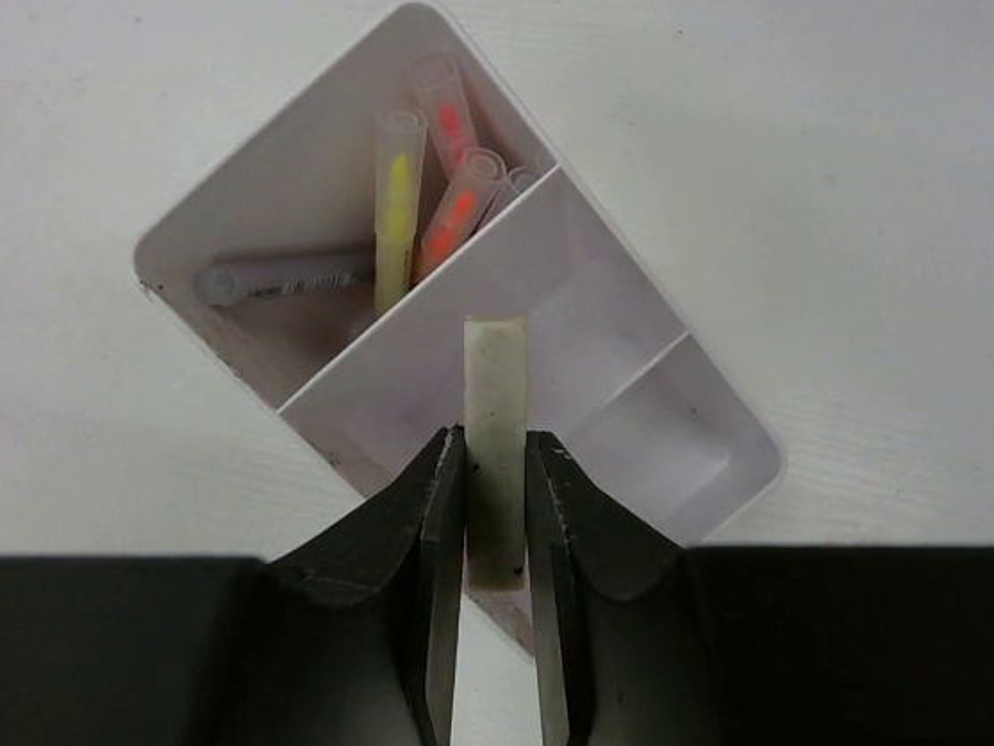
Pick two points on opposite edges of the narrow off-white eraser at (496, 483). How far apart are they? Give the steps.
Physical size ~ 5.1 cm
Edge pixels: (496, 322), (496, 589)
Size in the image = 589 - 322 = 267 px
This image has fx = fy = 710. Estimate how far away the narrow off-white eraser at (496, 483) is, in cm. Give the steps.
Distance = focal length * physical size / size in the image = 710 * 5.1 / 267 = 13.6 cm
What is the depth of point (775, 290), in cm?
26.8
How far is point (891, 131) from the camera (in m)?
0.268
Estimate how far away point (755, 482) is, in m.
0.200
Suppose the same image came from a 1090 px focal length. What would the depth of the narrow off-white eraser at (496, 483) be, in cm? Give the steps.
Distance = focal length * physical size / size in the image = 1090 * 5.1 / 267 = 20.8 cm
